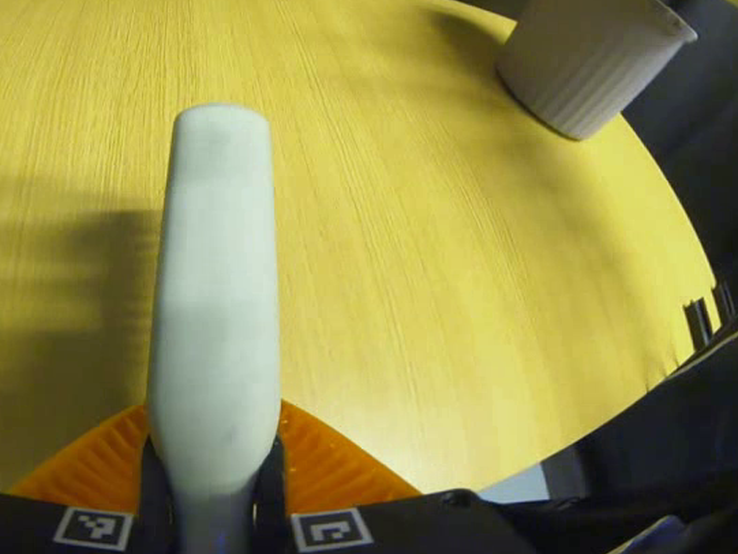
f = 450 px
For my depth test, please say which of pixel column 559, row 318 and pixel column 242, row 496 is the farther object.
pixel column 559, row 318
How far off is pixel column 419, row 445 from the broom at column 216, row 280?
roughly 19.5 centimeters
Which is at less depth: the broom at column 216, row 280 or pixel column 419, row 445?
the broom at column 216, row 280
